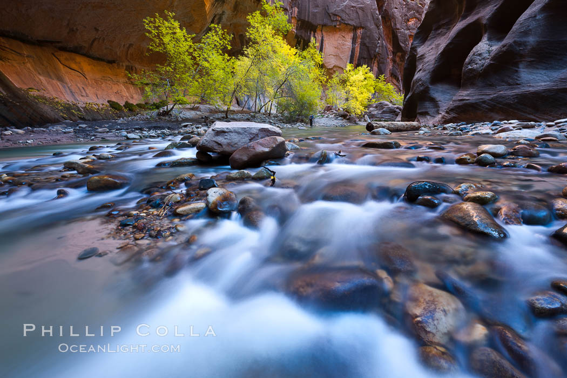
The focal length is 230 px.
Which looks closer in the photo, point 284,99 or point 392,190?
point 392,190

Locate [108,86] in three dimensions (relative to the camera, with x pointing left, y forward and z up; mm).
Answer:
(11132, 14898, 6555)

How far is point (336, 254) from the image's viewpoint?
155 centimetres

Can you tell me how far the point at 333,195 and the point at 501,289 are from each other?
1420 millimetres

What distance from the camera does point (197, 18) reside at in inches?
614

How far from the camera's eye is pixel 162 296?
130 cm

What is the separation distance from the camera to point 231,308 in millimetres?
1273

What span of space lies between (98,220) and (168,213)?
58 cm

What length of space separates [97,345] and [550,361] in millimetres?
1796

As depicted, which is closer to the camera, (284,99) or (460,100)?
(460,100)

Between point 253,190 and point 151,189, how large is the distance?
47.4 inches

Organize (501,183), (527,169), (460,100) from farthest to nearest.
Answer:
(460,100) → (527,169) → (501,183)

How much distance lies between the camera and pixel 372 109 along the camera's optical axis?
79.7ft

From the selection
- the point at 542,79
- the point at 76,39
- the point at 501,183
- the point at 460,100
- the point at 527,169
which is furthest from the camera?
the point at 76,39

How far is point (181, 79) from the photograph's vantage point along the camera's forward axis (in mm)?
12328

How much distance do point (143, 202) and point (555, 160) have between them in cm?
503

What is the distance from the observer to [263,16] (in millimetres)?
19812

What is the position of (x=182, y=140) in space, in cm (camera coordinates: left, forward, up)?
(274, 633, 131)

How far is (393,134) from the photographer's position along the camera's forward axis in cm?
754

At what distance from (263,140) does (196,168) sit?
1.11m

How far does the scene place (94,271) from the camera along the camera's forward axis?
4.61 ft

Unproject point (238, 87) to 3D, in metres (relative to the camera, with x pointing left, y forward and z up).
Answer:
(2.78, 14.57, 6.31)
